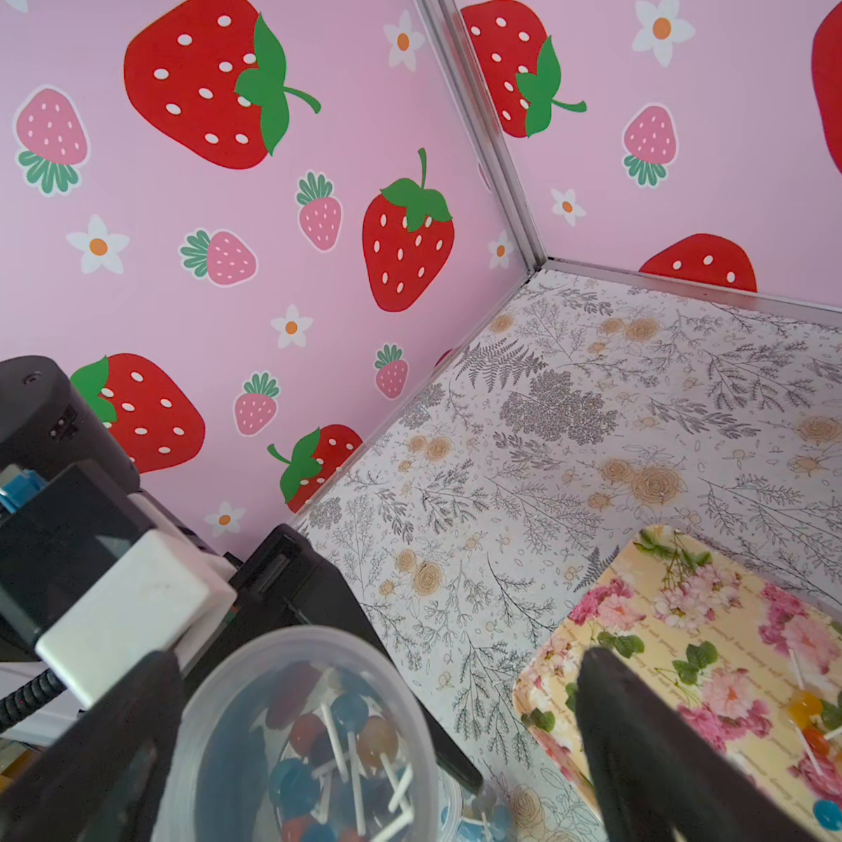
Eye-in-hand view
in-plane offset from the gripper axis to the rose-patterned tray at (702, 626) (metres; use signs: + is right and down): [0.270, 0.235]
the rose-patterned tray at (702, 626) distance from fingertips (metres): 0.418
